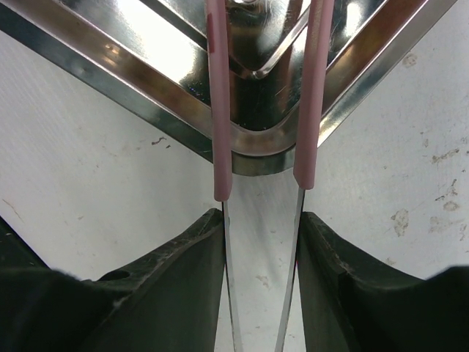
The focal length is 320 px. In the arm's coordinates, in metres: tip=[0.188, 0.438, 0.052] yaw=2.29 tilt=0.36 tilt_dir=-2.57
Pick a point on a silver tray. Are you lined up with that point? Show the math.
Silver tray: at (127, 44)
Where the gripper would land: (257, 177)
Gap right in the picture ≈ -0.057 m
Gap up in the picture ≈ 0.071 m
Picture right, in the arm's axes = (cos(yaw), sin(yaw)) = (cos(2.29), sin(2.29)) = (-0.659, 0.752)
Picture up, in the arm's axes = (-sin(yaw), cos(yaw)) = (-0.752, -0.659)
Move = gap right × picture right + gap up × picture up = -0.057 × (-0.659, 0.752) + 0.071 × (-0.752, -0.659) = (-0.016, -0.090) m
Target = tip + move = (0.188, 0.438) + (-0.016, -0.090) = (0.172, 0.348) m
Distance to move = √((-0.016)² + (-0.090)²) = 0.091 m
Lined up (within 0.02 m)? 0.091 ≥ 0.02, so no
